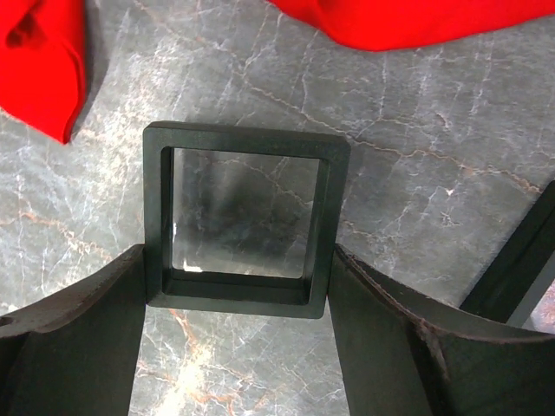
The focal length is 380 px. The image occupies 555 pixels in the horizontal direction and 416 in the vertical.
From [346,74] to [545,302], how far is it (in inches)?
4.69

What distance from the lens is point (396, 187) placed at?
0.525 ft

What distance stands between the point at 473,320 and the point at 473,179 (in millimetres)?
95

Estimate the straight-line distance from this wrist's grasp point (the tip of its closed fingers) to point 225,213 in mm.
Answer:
23

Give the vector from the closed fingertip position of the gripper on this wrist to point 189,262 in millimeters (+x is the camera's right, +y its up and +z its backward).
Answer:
(-25, -8, -22)

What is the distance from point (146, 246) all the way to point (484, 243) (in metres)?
0.139

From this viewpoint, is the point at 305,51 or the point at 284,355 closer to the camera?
the point at 305,51

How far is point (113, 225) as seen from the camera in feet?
0.545

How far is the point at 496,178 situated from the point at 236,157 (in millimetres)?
105

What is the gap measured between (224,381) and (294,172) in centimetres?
11.5

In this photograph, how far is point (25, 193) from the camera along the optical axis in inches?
6.37

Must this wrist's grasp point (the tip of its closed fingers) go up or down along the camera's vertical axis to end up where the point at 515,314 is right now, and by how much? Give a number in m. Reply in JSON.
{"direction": "down", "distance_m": 0.023}

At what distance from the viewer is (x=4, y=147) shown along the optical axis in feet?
0.511

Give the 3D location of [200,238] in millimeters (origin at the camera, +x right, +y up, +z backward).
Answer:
(-35, -14, -168)

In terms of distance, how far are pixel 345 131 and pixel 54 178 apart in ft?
0.422

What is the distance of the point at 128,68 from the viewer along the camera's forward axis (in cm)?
14.6

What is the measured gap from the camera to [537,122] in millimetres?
152

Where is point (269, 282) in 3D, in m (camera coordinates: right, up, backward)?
(-0.004, -0.030, -0.153)

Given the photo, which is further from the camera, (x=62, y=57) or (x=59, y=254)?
(x=59, y=254)

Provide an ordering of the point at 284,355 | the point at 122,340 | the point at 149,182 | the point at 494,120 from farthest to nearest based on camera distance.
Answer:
1. the point at 284,355
2. the point at 494,120
3. the point at 149,182
4. the point at 122,340

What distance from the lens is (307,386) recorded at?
191 millimetres

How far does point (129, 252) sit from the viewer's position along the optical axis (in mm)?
128

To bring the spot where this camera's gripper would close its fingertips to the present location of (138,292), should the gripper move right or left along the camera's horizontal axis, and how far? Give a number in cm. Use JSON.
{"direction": "left", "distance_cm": 3.2}

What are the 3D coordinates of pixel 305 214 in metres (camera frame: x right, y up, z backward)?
(0.012, -0.003, -0.164)

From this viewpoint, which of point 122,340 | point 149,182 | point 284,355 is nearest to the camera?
point 122,340

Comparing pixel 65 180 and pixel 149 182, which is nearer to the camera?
pixel 149 182

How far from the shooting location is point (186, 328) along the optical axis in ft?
0.597
